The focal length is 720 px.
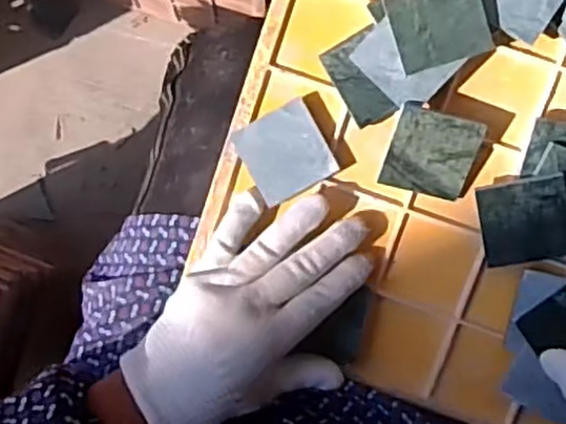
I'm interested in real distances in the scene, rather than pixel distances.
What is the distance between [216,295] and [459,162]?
157 millimetres

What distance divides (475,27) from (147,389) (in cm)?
26.5

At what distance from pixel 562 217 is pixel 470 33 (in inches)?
4.54

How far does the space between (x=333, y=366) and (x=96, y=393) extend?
13.8 cm

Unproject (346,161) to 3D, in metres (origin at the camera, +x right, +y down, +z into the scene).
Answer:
(0.038, -0.031, 0.434)

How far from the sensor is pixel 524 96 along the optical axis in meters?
0.417

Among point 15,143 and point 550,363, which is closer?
point 550,363

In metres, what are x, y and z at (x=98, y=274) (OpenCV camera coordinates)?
(-0.129, 0.044, 0.505)

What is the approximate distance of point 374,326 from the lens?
444 mm

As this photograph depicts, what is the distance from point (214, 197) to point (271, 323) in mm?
91

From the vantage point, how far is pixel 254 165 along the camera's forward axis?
43.4 centimetres

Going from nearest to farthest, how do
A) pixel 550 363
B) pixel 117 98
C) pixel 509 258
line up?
pixel 550 363
pixel 509 258
pixel 117 98

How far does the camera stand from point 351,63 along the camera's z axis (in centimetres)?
41.1

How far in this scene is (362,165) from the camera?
0.436m

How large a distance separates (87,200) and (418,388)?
61.3cm

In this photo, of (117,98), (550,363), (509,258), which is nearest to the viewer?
(550,363)

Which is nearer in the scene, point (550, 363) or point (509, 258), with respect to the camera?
point (550, 363)

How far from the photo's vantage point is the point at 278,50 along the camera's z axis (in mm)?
432

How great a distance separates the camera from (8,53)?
96.3 centimetres

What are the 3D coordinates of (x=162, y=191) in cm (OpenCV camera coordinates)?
(-8.0, -1.4, 47.8)

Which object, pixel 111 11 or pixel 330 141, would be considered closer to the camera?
pixel 330 141

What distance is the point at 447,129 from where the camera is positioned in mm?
404

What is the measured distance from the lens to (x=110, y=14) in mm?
972
